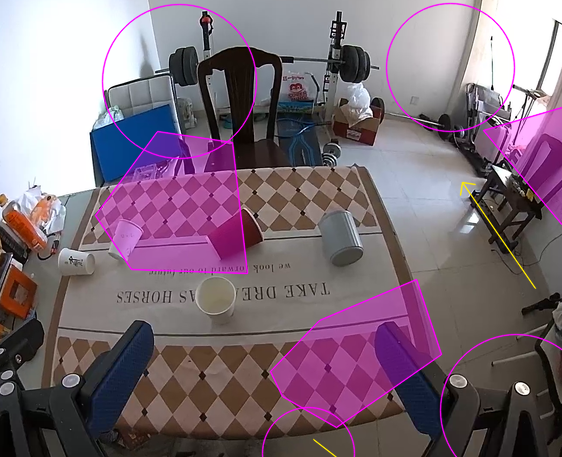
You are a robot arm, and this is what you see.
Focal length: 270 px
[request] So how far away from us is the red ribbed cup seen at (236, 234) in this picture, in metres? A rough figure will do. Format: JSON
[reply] {"result_m": 0.56}
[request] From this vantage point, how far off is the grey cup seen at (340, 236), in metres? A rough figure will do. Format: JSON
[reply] {"result_m": 0.56}
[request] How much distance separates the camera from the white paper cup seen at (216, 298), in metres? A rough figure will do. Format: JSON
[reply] {"result_m": 0.47}
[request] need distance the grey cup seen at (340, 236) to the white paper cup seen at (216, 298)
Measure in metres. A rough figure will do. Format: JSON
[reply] {"result_m": 0.28}
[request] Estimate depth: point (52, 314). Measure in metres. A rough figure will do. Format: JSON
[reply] {"result_m": 0.46}
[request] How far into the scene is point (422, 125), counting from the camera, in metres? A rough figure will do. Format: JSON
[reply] {"result_m": 2.57}
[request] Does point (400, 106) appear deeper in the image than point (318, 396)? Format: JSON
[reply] {"result": true}
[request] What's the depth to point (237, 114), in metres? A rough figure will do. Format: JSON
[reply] {"result_m": 1.30}
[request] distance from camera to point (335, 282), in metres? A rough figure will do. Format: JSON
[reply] {"result_m": 0.57}
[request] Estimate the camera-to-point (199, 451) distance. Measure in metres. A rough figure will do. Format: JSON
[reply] {"result_m": 0.75}
